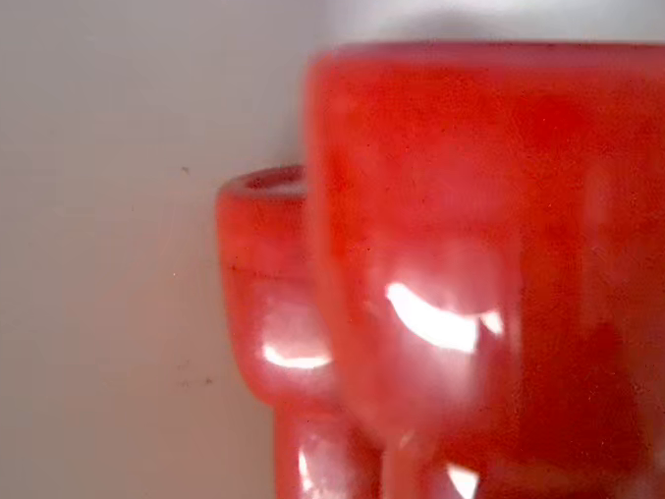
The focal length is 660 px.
**Question:** Is point x=437, y=112 more remote from the camera than point x=332, y=444? Answer yes or no.
**Answer:** No

**Question:** point x=96, y=164 or point x=569, y=156 nearer to camera
**Answer:** point x=569, y=156

**Question:** Between point x=96, y=164 and point x=332, y=444, how far is it? In m, please. Number only.
**Answer:** 0.055

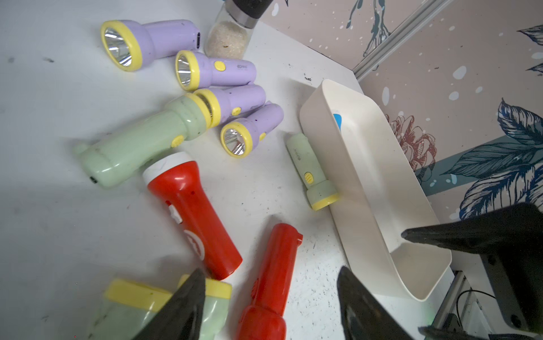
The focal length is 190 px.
**Question:** Is the red flashlight at x=270, y=282 more remote from the camera than point x=458, y=152? Answer yes or no.
**Answer:** No

**Question:** point x=222, y=161 or point x=291, y=27 nearer to camera
**Answer:** point x=222, y=161

**Question:** Between point x=79, y=324 and the red flashlight at x=270, y=282, how far is it? In m, please. Number only.
**Answer:** 0.147

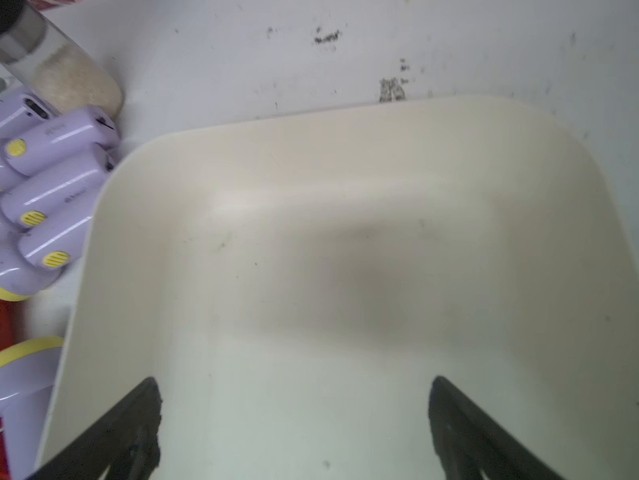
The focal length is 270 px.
**Question:** Is the tray at x=329, y=249 more remote from the camera than point x=605, y=44? Answer yes or no.
**Answer:** No

**Question:** Between point x=228, y=381 and the tray at x=329, y=249, how far is it? In m, please. Number only.
**Answer:** 0.113

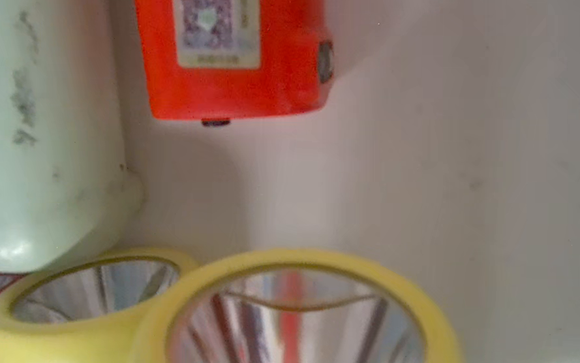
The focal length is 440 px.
**Question:** Between point x=17, y=132 and point x=85, y=362, how far is it? In m, please. Number only.
**Answer:** 0.042

